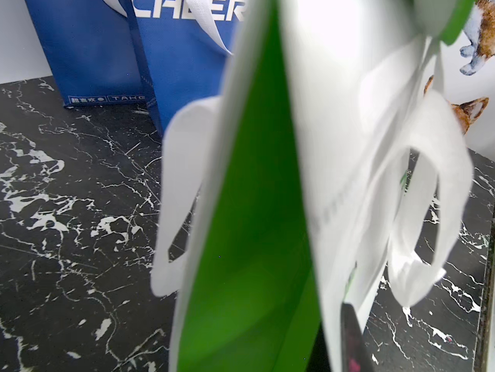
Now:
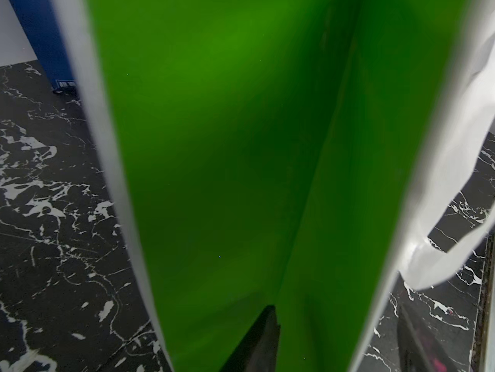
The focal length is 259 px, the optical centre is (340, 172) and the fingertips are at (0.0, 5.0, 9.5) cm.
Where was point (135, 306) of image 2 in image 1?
[133, 325]
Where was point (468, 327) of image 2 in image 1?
[467, 357]
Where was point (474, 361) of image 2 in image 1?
out of view
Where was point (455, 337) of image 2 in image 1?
[454, 366]
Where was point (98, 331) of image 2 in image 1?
[94, 350]
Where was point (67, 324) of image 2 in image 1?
[63, 342]
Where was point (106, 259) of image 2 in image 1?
[106, 275]
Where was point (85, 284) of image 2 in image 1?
[84, 301]
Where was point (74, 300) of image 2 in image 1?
[72, 317]
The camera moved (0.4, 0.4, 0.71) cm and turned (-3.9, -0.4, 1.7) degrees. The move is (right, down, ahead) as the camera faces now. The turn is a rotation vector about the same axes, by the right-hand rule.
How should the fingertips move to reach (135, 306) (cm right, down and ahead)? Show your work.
In image 1: (133, 325)
Lens distortion: small, but non-square pixels can throw off triangulation
Estimated depth ≈ 21.8 cm
Right of the camera ≈ -17.3 cm
Down from the camera ≈ 10.7 cm
Offset = (right, down, depth) − fingertips = (-17.3, 10.7, 21.8) − (0.0, 5.0, 9.5) = (-17.3, 5.7, 12.3) cm
Would the fingertips close on that exact spot? no
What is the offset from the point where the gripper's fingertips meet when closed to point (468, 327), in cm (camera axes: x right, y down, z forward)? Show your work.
In image 1: (467, 357)
Lens distortion: small
Corrected for the turn = (467, 357) rotated by (3.9, 0.4, -1.7) degrees = (469, 329)
Shift in y = 329 − 327 = 2 px, too small to triangulate
Estimated depth ≈ 27.5 cm
Right of the camera ≈ 13.7 cm
Down from the camera ≈ 15.6 cm
Offset = (right, down, depth) − fingertips = (13.7, 15.6, 27.5) − (0.0, 5.0, 9.5) = (13.7, 10.6, 18.0) cm
Would the fingertips close on that exact spot? no
